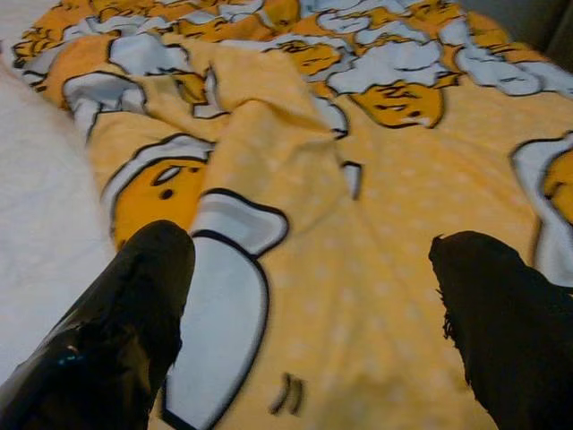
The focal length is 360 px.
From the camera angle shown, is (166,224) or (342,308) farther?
(342,308)

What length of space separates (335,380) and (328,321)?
3.5 centimetres

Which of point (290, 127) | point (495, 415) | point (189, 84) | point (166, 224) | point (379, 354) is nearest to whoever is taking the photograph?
point (495, 415)

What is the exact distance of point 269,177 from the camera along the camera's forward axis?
300 millimetres

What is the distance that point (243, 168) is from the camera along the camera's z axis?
0.970 ft

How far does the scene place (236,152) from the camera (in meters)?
0.305

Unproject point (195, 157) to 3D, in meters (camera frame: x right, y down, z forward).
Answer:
(-0.087, -0.053, 0.354)

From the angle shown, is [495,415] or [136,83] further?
[136,83]

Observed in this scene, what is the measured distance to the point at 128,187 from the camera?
315 mm

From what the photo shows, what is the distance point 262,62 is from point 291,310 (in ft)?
0.913

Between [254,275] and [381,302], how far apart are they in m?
0.092

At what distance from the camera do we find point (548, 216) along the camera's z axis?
30.8 centimetres

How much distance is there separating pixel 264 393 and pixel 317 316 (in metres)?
0.056

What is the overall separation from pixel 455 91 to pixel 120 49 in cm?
42.8

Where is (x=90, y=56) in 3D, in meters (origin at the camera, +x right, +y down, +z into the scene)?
(-0.235, -0.188, 0.439)

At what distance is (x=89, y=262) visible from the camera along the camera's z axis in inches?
11.91

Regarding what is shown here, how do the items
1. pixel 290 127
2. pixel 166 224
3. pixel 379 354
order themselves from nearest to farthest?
pixel 166 224
pixel 379 354
pixel 290 127

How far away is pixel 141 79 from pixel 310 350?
342 mm

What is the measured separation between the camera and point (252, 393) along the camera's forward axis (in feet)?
0.667

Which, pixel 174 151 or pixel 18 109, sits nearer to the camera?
pixel 174 151

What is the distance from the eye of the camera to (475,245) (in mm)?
87

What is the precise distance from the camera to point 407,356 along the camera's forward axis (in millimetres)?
235

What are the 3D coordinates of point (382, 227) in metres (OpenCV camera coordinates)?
(0.082, 0.014, 0.306)
